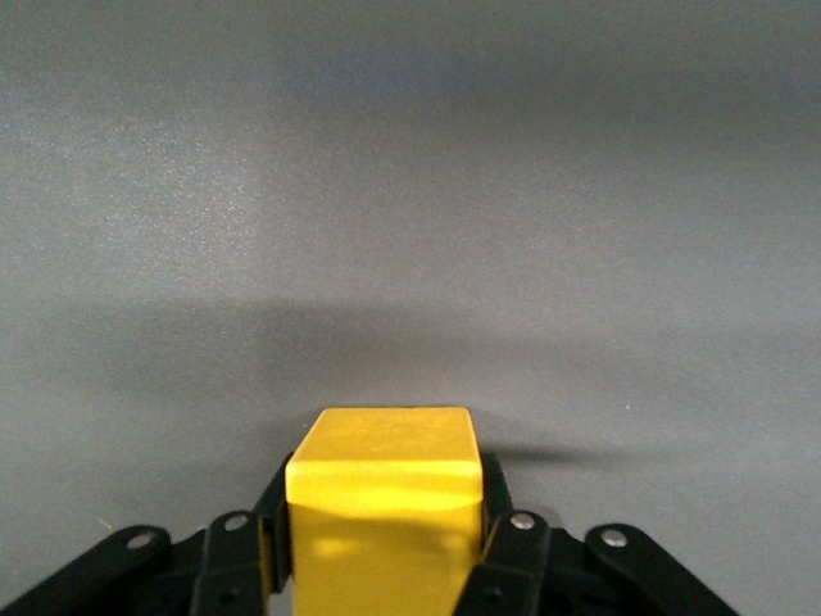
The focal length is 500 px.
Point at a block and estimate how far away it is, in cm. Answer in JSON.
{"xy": [384, 480], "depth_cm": 12.2}
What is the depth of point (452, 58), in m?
0.158
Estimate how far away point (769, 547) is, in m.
0.171
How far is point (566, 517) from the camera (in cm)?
17.1
